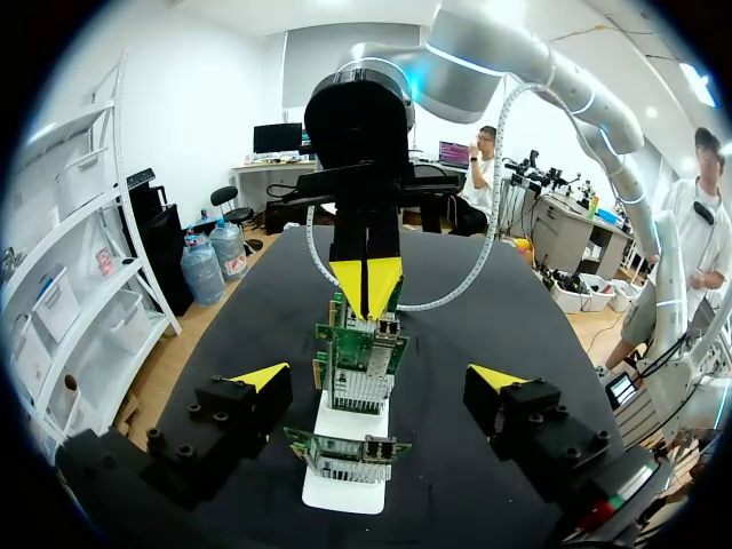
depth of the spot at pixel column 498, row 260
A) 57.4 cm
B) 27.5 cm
A
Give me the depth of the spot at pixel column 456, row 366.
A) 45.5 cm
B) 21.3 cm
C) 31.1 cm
C
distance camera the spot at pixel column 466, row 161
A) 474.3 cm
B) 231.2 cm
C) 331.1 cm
B
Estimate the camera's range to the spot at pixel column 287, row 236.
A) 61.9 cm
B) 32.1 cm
A
